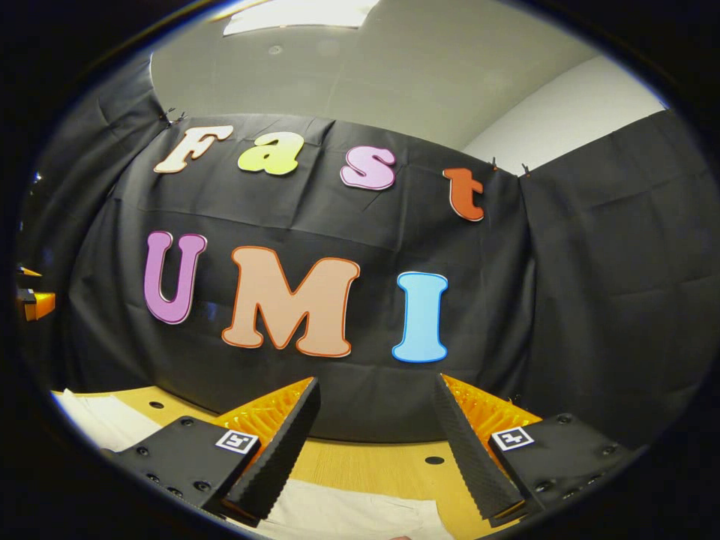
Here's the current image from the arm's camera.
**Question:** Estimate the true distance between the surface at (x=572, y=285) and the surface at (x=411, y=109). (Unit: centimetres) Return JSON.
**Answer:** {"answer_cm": 197.4}

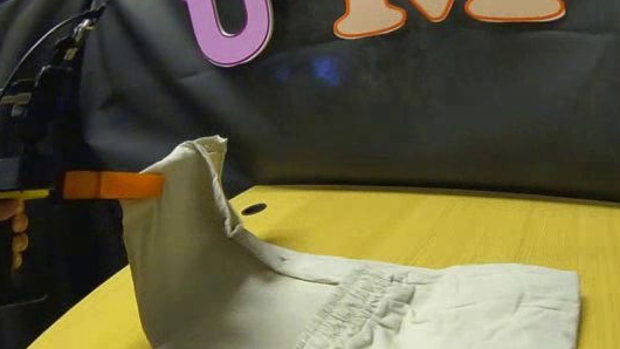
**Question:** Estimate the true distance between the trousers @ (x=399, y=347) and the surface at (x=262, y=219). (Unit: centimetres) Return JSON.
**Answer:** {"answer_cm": 55.3}

